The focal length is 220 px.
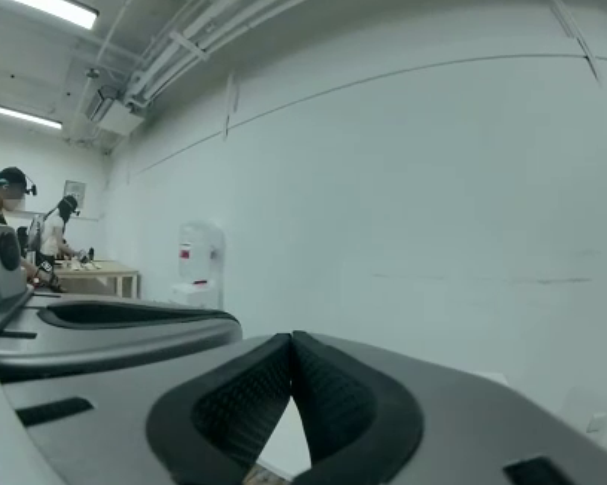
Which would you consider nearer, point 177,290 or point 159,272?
point 177,290

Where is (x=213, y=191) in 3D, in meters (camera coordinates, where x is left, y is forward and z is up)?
(0.744, 1.737, 0.418)

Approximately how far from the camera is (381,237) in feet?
3.416

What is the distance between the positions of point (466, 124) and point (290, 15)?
67.02 inches

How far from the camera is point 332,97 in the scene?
3.836 ft

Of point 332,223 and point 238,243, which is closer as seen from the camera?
point 332,223

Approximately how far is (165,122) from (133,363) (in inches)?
130.83

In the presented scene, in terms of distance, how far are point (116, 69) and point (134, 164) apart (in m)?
1.517

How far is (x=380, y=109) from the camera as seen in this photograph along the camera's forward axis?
1.025m

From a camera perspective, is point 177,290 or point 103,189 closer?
point 177,290

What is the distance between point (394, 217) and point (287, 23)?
5.984ft

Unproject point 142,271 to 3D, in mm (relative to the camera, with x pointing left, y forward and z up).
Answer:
(2095, 2540, -418)

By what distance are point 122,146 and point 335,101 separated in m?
4.633

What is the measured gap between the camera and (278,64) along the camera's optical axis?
54.89 inches

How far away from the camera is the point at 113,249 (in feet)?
11.162

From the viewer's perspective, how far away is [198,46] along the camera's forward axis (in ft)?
4.256

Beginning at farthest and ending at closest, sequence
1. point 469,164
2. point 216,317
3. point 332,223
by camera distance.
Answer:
point 332,223 → point 469,164 → point 216,317

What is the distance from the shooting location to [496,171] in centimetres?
76.6

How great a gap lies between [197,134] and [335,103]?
4.867 ft

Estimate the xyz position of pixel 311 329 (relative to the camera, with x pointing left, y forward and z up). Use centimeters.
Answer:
(-4.8, 122.8, -48.7)

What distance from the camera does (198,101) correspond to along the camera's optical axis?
197.1 centimetres

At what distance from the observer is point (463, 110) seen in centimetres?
81.5

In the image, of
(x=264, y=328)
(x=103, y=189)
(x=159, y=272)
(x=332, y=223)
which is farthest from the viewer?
(x=103, y=189)
